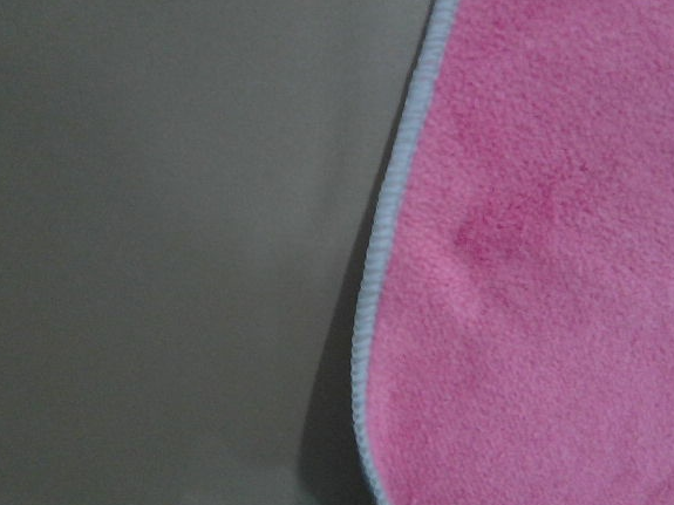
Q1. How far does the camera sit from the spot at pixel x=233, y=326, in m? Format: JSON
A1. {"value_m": 0.149}

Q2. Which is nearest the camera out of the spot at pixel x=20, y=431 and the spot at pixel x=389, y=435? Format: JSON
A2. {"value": "spot at pixel x=20, y=431"}

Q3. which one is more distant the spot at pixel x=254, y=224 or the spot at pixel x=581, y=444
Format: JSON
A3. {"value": "spot at pixel x=581, y=444"}

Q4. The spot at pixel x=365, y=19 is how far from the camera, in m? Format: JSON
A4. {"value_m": 0.146}

